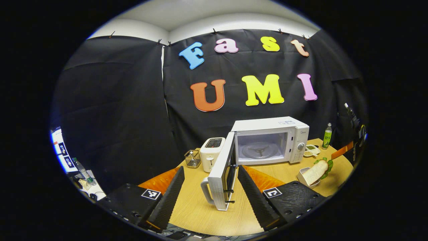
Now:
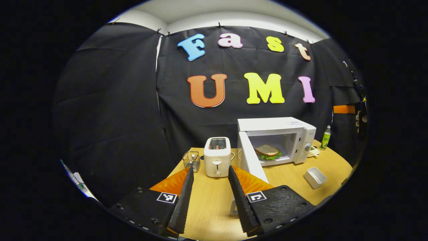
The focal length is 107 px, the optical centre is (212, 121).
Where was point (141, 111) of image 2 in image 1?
[151, 117]
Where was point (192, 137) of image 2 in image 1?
[197, 138]
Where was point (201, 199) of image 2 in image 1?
[194, 190]
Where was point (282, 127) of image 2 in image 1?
[273, 127]
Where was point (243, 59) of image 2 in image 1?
[240, 62]
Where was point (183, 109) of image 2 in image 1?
[188, 114]
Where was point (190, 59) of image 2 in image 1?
[191, 67]
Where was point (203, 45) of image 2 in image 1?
[202, 53]
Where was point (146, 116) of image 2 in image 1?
[156, 120]
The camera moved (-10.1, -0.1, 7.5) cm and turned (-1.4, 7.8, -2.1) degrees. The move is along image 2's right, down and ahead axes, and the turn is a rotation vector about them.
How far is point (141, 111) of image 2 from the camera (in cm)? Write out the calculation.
Same point in image 1: (151, 117)
Lens distortion: too large to triangulate
Estimated depth ≈ 61.4 cm
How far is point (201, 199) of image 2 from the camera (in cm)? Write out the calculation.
Same point in image 1: (194, 190)
Lens distortion: too large to triangulate
Estimated depth ≈ 29.9 cm
